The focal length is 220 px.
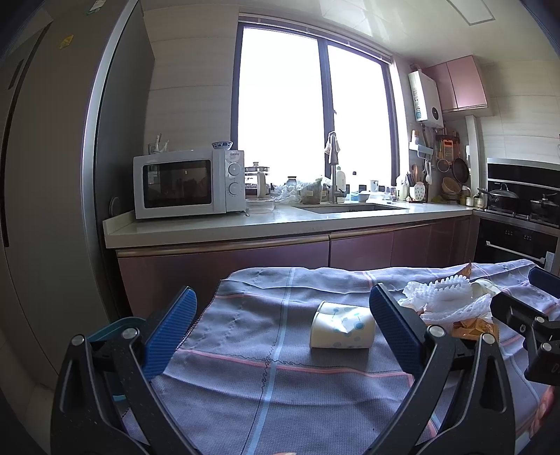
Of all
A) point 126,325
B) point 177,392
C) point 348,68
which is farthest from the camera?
point 348,68

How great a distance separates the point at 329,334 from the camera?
0.225 metres

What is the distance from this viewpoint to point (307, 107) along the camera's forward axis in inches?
52.66

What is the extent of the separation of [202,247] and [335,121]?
134.6 centimetres

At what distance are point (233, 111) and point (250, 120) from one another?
128mm

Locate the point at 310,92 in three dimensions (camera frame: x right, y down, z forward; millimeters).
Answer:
(199, -958, 1323)

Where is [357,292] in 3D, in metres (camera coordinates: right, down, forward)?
(0.143, 0.125, 0.379)

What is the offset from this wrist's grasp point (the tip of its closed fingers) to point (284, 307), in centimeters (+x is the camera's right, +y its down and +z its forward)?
(0.4, 9.1, 18.7)

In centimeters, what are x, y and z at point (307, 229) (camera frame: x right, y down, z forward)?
(8.0, 1.2, 69.9)

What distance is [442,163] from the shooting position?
5.399 ft

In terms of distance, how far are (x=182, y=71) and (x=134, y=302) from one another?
1.202 metres

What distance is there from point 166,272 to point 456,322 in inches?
27.09

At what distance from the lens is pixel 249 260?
0.648 meters

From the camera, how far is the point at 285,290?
1.253ft

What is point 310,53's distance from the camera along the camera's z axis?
1.264 meters

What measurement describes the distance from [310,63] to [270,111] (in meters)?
0.563

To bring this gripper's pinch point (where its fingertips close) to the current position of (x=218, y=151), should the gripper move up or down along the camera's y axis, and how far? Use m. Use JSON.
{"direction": "up", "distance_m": 0.308}

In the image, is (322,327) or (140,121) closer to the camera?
(322,327)

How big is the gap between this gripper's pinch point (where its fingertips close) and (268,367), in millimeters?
144

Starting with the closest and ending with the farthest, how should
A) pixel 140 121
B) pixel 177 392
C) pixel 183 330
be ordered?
pixel 183 330 < pixel 177 392 < pixel 140 121

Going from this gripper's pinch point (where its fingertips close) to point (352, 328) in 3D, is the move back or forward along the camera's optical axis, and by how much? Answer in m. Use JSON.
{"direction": "forward", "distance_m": 0.092}

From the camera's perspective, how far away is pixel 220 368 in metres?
0.199

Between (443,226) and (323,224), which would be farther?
(443,226)

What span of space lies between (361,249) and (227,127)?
927 mm

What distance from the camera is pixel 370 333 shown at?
21.5 centimetres

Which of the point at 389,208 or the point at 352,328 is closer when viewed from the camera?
the point at 352,328

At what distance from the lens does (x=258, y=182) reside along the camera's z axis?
3.443ft
